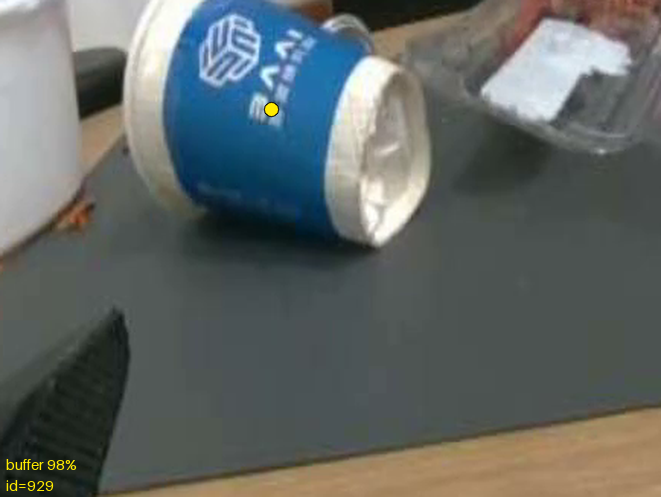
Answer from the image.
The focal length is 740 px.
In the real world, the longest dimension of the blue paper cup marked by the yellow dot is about 13.0 cm.
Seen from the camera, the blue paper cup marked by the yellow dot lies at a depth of 29.3 cm.
